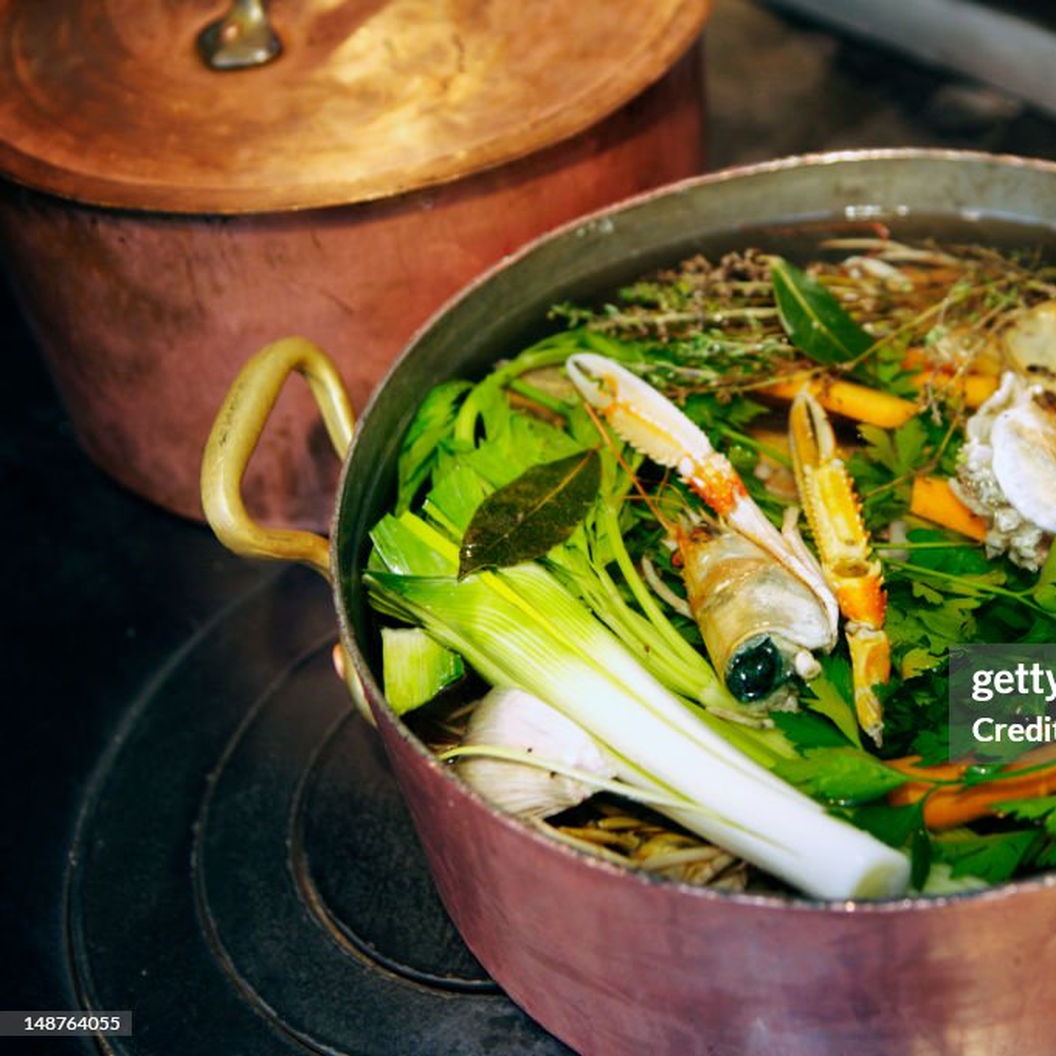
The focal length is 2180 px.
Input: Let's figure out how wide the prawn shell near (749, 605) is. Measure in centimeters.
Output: 3.0 centimetres
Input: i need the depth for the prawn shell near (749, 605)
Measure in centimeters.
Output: 57.7 centimetres
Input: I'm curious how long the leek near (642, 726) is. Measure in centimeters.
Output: 16.4 centimetres
